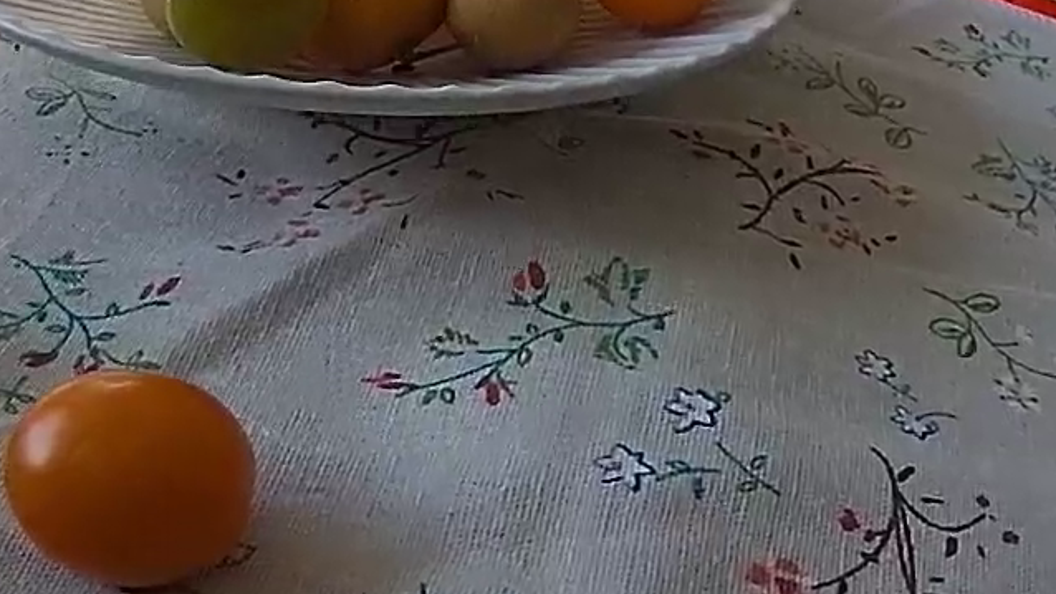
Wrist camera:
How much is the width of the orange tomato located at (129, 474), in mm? approx. 35 mm
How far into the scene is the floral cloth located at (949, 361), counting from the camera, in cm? approx. 22.3 cm
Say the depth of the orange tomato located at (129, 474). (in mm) approx. 156 mm
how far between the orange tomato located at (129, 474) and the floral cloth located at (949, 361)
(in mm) approx. 153 mm
